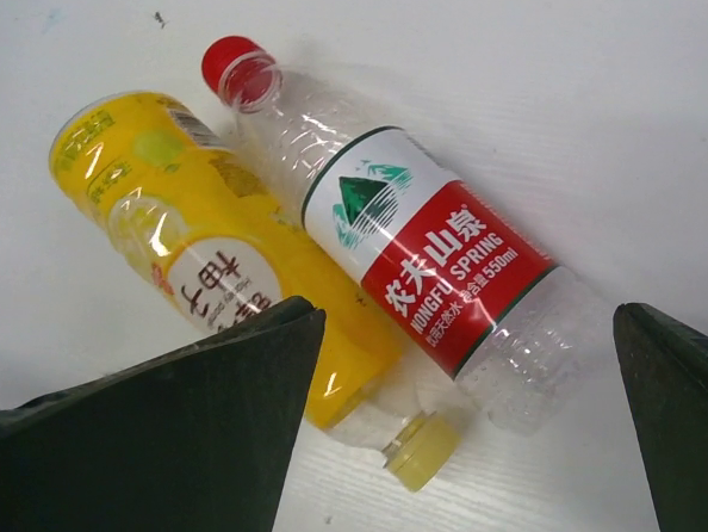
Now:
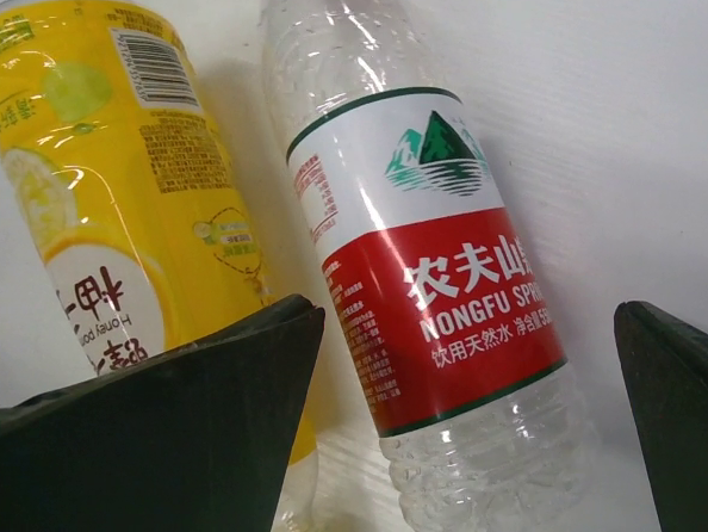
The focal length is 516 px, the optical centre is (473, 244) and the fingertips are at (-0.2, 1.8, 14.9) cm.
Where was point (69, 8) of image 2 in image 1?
[132, 100]
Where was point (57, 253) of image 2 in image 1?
[177, 257]
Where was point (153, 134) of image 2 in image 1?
[217, 163]
